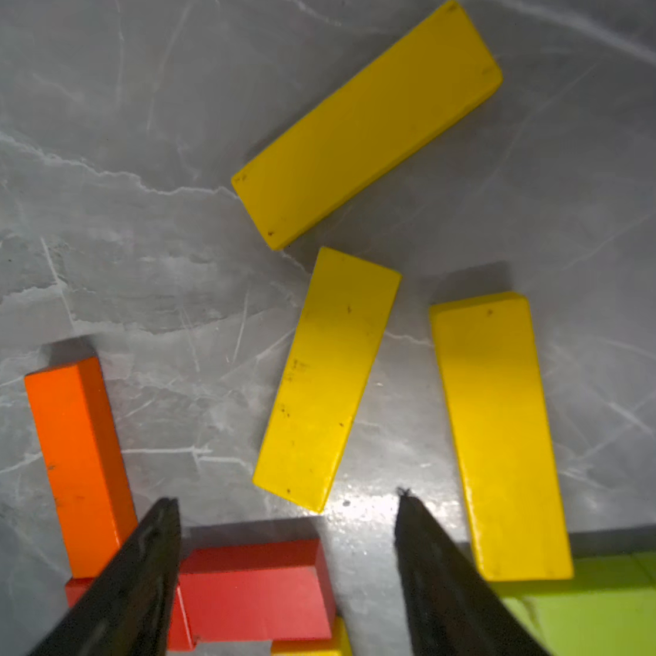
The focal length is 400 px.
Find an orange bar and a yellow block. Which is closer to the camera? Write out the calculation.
Orange bar: at (68, 397), depth: about 17.1 cm
Yellow block: at (436, 74), depth: about 12.7 cm
Depths: 12.7 < 17.1
Closer to the camera: yellow block
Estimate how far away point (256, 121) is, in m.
0.16
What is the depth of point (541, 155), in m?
0.14
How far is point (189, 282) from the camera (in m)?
0.17
